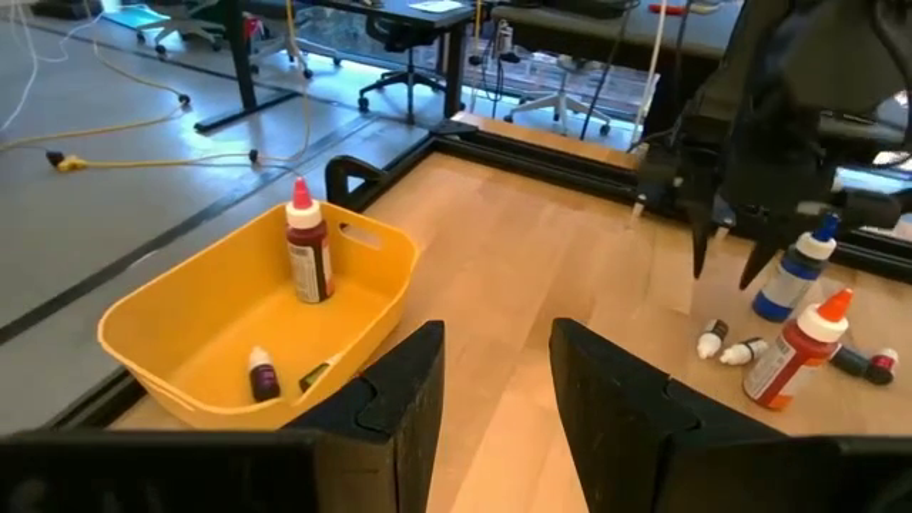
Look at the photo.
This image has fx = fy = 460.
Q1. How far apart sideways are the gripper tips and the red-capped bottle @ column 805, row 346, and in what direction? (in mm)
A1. right by 246 millimeters

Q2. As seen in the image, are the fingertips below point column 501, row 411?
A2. nope

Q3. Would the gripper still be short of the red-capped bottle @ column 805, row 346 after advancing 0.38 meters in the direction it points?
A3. nope

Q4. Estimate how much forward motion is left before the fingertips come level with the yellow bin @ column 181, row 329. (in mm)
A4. 214 millimeters

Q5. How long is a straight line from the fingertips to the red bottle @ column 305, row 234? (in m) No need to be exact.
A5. 0.31 meters

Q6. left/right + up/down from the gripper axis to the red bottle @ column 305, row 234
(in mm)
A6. left by 141 millimeters, down by 57 millimeters

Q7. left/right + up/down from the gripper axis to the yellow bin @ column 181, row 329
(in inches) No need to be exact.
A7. left by 9 inches, down by 5 inches

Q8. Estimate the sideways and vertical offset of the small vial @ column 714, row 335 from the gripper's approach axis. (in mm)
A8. right by 225 millimeters, down by 155 millimeters

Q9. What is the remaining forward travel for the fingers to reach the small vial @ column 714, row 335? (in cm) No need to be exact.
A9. 28 centimeters

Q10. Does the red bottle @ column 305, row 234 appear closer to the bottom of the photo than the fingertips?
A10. nope

